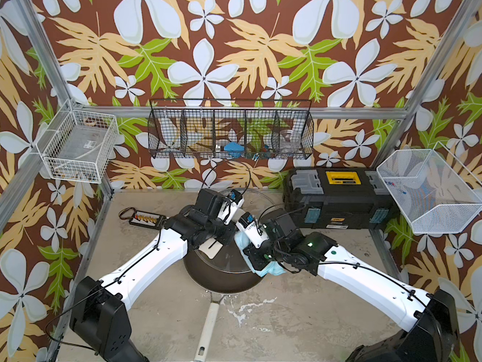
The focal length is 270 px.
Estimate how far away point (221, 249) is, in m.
0.781
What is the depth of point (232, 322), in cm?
86.5
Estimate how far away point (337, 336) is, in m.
0.838
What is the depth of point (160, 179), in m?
1.227
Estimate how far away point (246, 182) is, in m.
1.242
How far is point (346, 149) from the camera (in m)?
1.105
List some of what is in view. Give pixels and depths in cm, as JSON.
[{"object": "black parallel charging board", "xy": [141, 218], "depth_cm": 110.9}, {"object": "black tool case", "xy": [358, 198], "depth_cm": 97.3}, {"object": "black wire basket", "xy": [215, 128], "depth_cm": 98.8}]
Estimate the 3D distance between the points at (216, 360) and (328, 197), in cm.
66.4
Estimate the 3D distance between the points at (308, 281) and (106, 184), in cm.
95.4
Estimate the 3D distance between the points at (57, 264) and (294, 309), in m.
0.805
